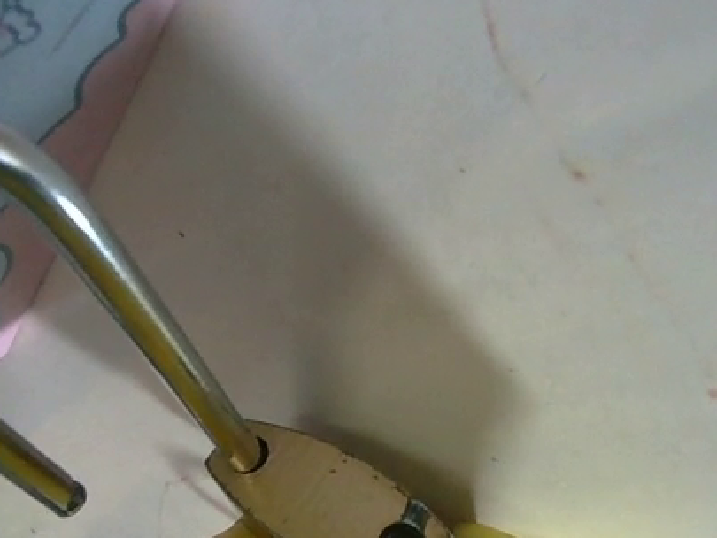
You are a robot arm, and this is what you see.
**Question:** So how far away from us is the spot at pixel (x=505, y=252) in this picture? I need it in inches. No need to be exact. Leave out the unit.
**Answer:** 3

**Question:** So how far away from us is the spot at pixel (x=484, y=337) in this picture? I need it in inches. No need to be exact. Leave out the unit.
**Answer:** 3

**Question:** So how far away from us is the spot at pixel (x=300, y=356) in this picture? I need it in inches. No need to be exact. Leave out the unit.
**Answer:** 4

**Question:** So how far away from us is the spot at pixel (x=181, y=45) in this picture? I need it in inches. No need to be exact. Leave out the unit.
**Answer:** 3

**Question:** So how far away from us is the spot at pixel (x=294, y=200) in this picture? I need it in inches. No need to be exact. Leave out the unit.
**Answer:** 3

